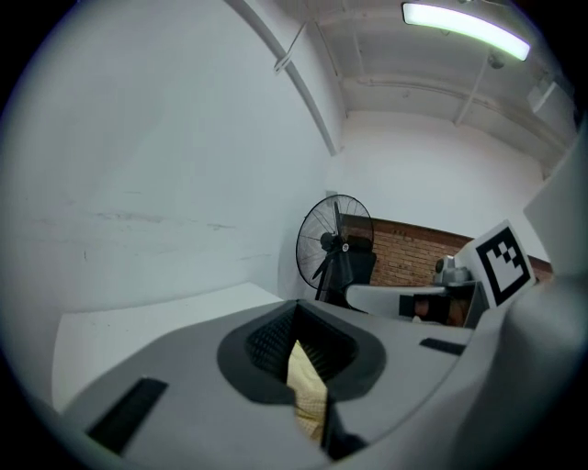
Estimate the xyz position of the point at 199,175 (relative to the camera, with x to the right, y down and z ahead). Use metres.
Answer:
(-0.334, -0.208, 0.413)

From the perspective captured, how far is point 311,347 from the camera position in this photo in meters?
0.085

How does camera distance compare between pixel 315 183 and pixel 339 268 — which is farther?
pixel 315 183

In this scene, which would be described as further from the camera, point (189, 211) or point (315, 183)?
point (315, 183)

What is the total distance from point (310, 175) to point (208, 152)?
92.8cm

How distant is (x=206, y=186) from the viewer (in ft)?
1.456

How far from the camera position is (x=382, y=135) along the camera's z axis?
1.400 metres

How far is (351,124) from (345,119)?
140mm

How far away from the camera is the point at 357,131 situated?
155.3cm

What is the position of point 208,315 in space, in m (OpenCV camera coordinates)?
(-0.282, 0.267, 0.373)

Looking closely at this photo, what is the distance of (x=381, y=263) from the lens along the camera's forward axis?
58.40 inches

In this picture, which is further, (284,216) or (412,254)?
(412,254)

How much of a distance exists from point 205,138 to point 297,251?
0.742m

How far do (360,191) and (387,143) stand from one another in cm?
77.1

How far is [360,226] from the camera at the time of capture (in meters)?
1.128

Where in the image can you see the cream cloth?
(308, 390)

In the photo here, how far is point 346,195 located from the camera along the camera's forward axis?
95.0 cm

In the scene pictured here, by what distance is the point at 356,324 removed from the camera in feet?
0.219
